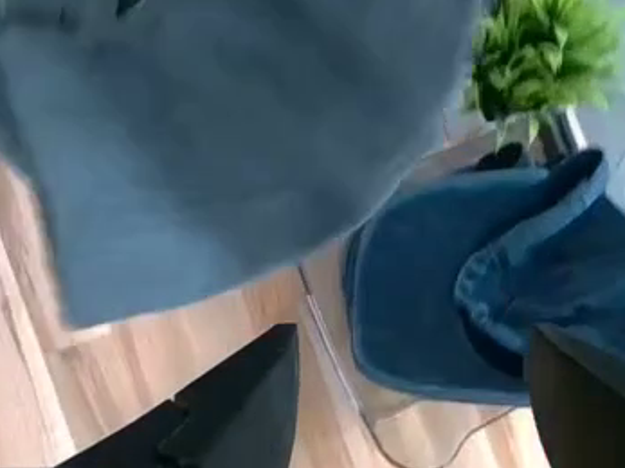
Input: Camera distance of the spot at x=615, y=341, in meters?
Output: The camera is 0.34 meters from the spot at x=615, y=341.
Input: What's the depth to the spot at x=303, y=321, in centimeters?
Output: It's about 42 centimeters away.
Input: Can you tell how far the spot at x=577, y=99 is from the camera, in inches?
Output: Maybe 14 inches.
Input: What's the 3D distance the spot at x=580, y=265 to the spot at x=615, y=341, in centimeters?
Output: Just about 5 centimeters.
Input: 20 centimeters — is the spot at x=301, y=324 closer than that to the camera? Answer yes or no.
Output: no
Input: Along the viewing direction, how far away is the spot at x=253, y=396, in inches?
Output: It's about 3 inches away.
